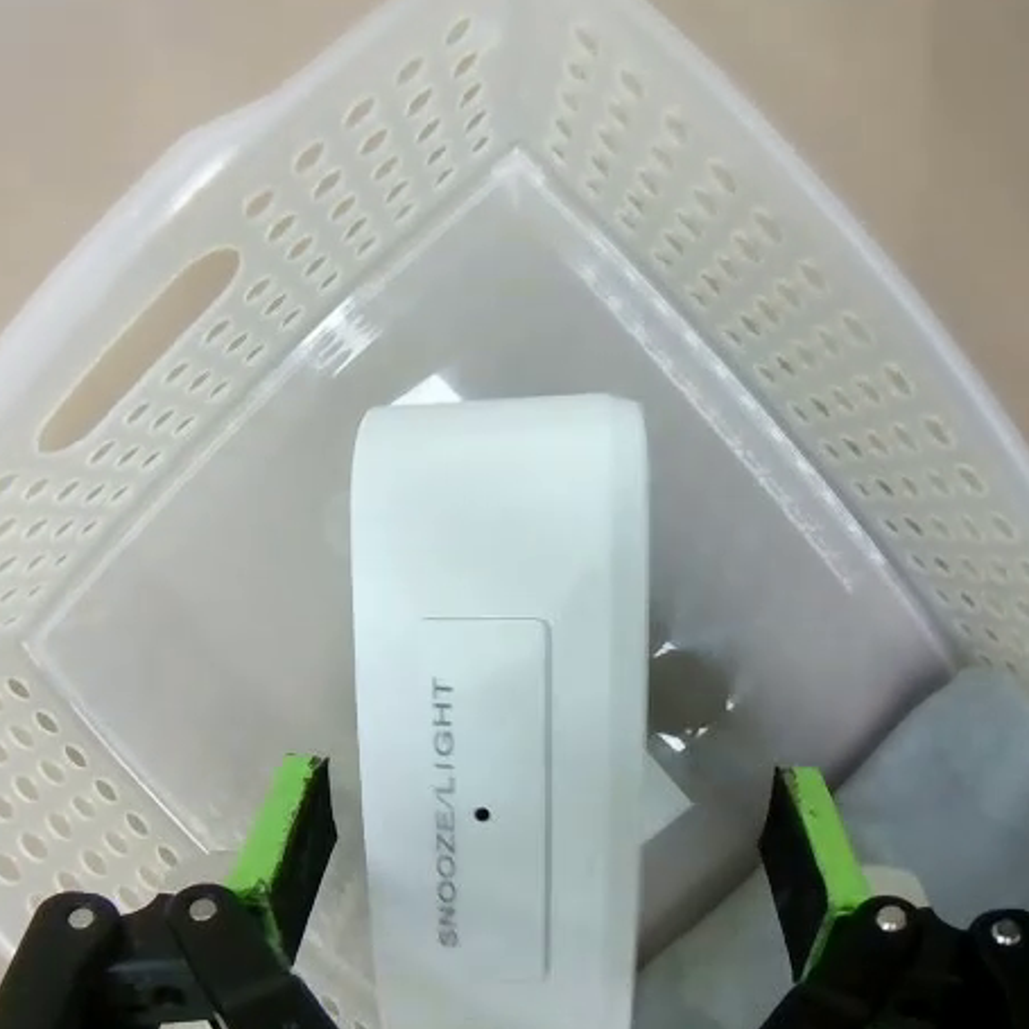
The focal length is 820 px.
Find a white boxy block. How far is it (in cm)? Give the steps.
Position in the image: (496, 715)
Opposite edges: (356, 721), (645, 721)
Span in the image = 645 - 356 = 289 px
Physical span ≈ 4.9 cm
Depth = focal length × physical span / span in the image = 820 × 4.9 / 289 = 13.9 cm
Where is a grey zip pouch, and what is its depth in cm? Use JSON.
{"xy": [1009, 808], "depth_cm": 14.1}
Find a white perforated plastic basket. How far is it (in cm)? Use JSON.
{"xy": [729, 267], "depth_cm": 15.5}
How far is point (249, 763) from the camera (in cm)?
20.5
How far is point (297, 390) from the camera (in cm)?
20.0
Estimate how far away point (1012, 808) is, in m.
0.141
